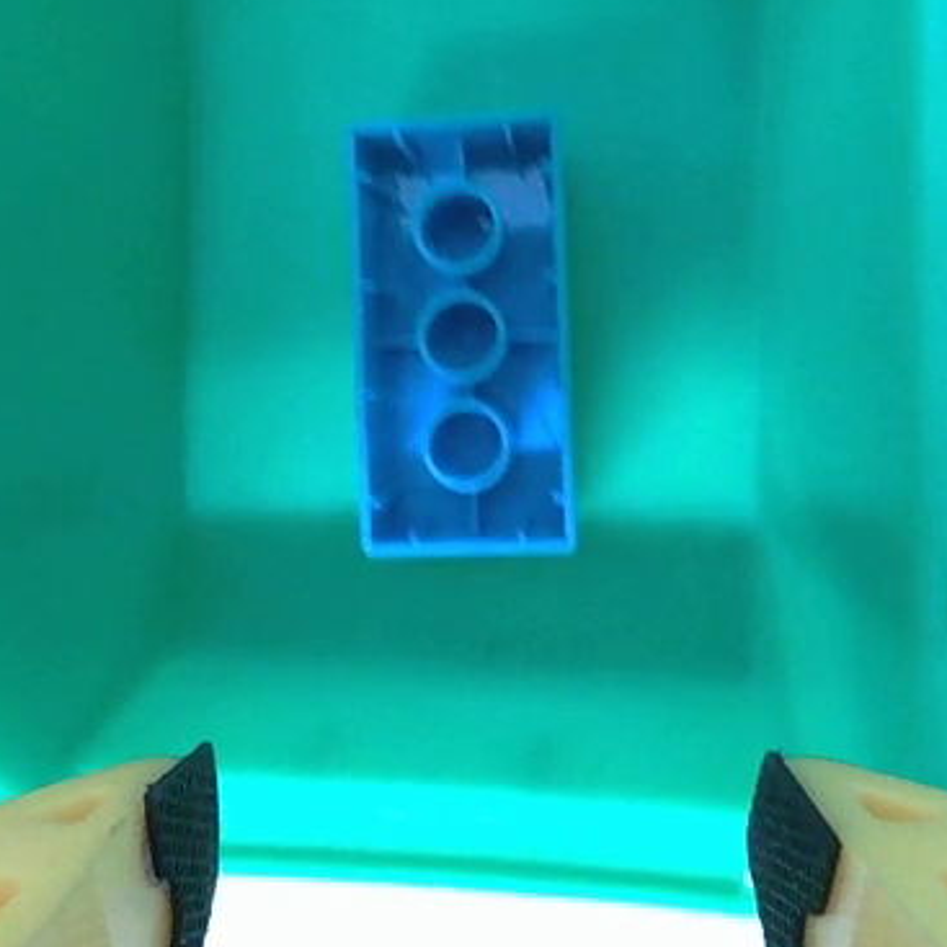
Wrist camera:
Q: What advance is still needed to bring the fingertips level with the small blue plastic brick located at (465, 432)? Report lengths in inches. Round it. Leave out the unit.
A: 3
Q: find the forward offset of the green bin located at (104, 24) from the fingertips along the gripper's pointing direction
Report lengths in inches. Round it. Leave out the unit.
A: 4
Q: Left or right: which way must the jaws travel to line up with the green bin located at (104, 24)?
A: left
